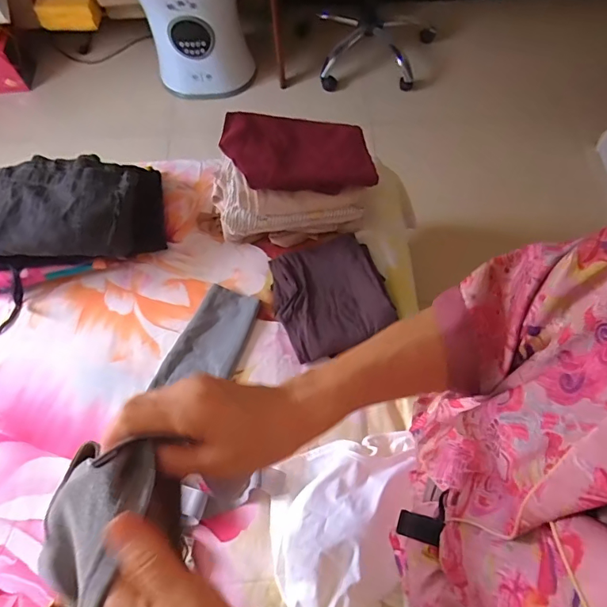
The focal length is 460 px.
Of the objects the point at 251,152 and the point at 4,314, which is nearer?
the point at 251,152

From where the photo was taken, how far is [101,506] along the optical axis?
258 mm

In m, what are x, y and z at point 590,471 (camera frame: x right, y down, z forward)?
(0.141, 0.082, 0.216)

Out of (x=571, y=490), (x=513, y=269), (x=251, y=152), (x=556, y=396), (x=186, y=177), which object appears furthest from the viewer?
(x=186, y=177)

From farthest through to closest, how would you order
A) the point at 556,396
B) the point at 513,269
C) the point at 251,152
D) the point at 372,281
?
the point at 372,281 → the point at 251,152 → the point at 513,269 → the point at 556,396

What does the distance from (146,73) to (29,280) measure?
55.15 inches

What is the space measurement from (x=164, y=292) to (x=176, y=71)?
4.142 feet

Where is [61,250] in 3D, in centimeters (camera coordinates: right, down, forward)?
(-43.1, -9.7, 84.7)

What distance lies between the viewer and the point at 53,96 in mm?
1943

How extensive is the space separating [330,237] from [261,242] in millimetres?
144

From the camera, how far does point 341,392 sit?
322 mm

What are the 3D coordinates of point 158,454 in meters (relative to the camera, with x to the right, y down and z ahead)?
(-0.090, 0.095, 0.295)

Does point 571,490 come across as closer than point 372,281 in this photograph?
Yes

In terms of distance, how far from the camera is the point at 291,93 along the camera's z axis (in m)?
1.93

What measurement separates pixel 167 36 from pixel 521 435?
1.82 m

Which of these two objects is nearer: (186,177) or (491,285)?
(491,285)

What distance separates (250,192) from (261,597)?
64.2 cm

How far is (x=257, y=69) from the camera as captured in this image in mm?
1886

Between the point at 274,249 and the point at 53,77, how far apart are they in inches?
62.44

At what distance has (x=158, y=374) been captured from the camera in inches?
32.53

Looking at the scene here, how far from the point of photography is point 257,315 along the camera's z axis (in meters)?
0.90

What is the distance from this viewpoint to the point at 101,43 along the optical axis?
2.01 m

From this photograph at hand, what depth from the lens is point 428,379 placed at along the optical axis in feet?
1.23
